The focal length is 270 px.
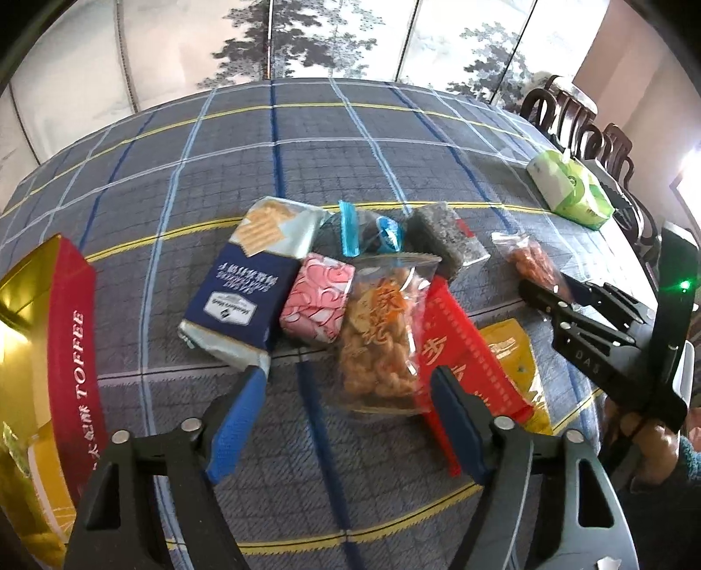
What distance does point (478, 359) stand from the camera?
0.135 m

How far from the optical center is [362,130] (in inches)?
10.82

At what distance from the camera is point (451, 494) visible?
119 millimetres

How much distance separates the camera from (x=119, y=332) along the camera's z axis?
0.440 ft

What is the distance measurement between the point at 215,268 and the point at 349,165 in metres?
0.161

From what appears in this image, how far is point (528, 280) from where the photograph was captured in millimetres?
183

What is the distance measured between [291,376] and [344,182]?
168 millimetres

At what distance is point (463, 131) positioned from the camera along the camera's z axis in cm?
33.0

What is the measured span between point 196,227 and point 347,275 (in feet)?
0.421

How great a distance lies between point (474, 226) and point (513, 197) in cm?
10.8

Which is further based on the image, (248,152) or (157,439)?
(248,152)

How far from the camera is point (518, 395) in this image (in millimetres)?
123

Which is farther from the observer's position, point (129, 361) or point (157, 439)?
point (129, 361)

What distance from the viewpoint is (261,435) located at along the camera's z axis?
12.6cm

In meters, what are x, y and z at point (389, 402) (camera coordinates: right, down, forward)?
(0.019, 0.049, 0.120)

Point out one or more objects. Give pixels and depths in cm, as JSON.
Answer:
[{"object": "blue-sealed packet", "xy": [373, 233], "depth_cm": 17.0}, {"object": "dark seed brick", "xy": [438, 241], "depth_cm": 17.2}, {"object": "red packet", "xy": [460, 351], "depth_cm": 13.9}, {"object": "navy cracker pack", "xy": [250, 281], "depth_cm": 14.8}, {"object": "yellow pouch", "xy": [517, 355], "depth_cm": 15.3}, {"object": "pink wrapped block", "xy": [318, 298], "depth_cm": 14.0}]

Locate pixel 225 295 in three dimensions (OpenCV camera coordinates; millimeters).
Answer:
(-71, -2, 142)

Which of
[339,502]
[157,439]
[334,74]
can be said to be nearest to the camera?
[157,439]
